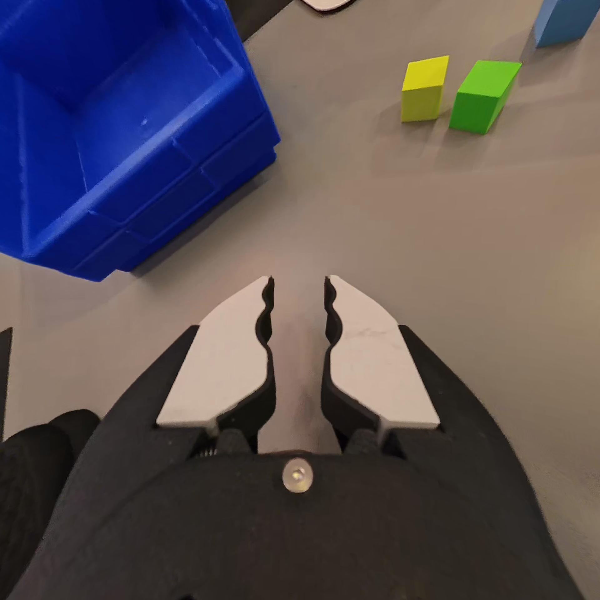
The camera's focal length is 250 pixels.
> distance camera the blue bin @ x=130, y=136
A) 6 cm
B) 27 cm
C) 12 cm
B
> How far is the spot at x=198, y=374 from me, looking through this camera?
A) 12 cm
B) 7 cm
B
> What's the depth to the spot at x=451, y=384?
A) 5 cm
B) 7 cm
B
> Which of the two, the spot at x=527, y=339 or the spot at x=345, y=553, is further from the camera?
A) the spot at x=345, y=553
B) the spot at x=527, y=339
B
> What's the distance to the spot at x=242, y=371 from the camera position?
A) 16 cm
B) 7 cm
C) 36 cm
B
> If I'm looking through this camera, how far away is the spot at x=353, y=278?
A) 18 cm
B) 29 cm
A
